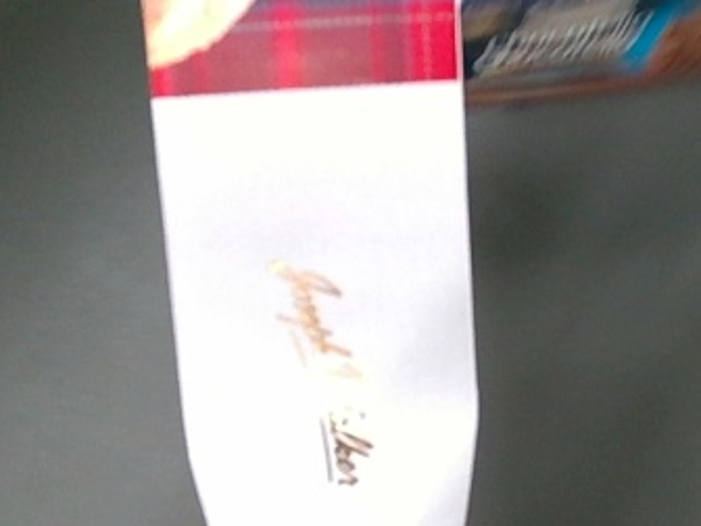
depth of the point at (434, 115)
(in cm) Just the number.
11.2
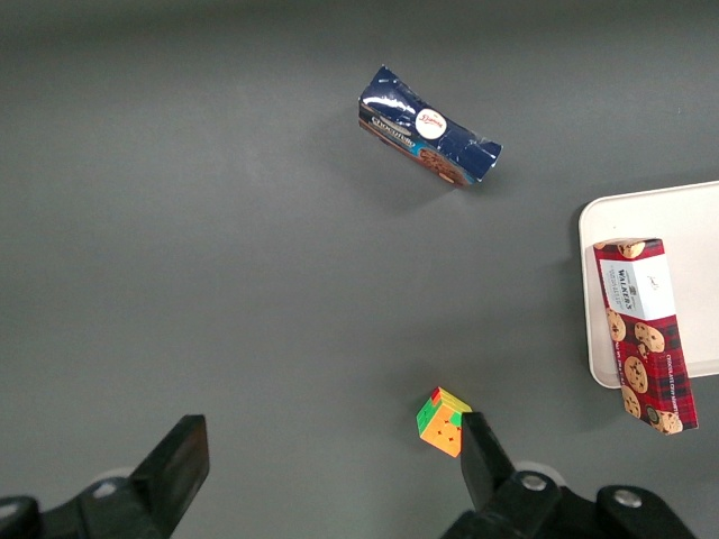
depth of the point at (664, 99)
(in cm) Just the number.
55.8
